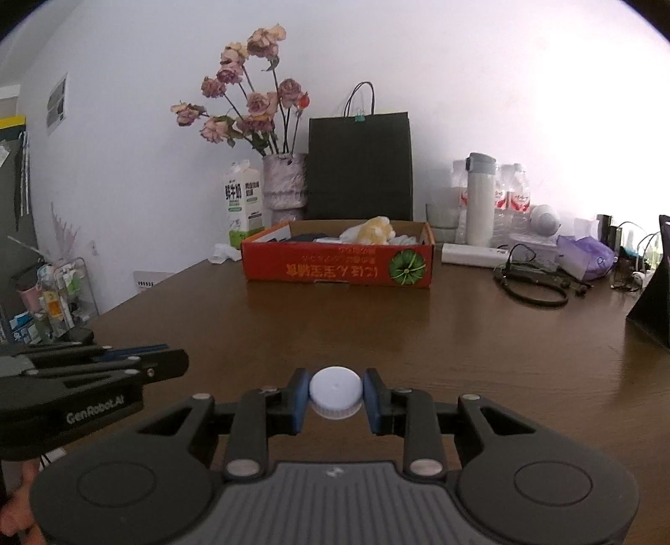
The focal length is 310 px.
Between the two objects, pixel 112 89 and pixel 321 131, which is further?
pixel 112 89

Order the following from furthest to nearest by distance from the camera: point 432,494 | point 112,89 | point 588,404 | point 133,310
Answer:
point 112,89, point 133,310, point 588,404, point 432,494

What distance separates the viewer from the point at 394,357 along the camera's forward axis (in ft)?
1.049

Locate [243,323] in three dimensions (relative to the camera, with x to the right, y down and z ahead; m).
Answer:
(-0.124, 0.028, 0.404)

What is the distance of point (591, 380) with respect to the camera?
0.242 metres

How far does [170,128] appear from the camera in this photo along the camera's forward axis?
0.913 meters

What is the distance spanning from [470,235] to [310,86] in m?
0.596

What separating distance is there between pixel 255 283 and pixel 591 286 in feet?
2.147

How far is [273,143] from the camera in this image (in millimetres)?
706

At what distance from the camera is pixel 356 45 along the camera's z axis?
25.02 inches

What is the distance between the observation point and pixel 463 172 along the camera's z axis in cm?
69.8

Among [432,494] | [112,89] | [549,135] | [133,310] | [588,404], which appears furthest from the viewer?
[112,89]

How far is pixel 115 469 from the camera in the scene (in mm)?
46

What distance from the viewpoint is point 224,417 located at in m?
0.085

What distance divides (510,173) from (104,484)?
85.8cm

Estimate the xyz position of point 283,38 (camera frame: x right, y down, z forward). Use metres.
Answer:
(-0.112, -0.553, 0.473)

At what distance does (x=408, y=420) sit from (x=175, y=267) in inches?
50.71

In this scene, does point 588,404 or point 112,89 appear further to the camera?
point 112,89

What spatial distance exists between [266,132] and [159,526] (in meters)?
0.856

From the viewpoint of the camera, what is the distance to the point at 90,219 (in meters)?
1.238

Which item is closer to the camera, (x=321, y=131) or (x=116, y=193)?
(x=321, y=131)

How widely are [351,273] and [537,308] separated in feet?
0.993

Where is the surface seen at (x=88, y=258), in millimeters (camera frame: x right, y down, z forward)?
(-1431, -249, 1366)
